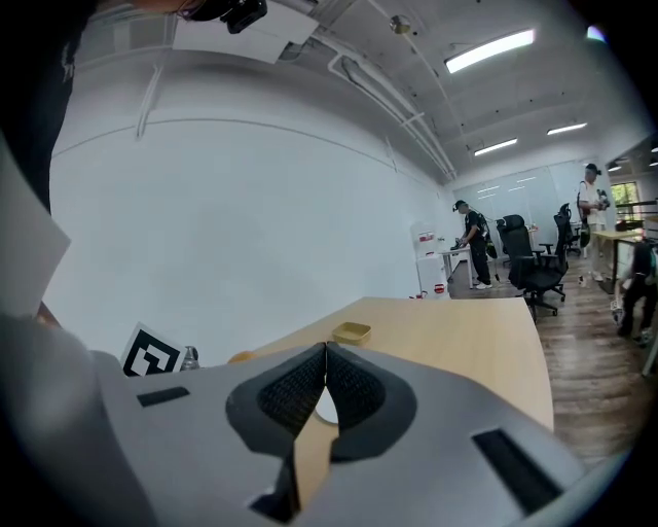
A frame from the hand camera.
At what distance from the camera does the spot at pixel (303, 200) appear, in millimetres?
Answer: About 923 millimetres
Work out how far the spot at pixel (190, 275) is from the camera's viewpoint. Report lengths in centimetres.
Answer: About 53.9 centimetres
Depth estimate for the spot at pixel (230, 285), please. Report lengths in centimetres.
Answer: About 64.2 centimetres
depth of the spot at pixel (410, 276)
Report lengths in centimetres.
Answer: About 168.3 centimetres
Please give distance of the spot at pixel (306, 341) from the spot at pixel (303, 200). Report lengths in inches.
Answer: About 31.4 inches
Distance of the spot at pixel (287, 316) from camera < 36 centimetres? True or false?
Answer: False
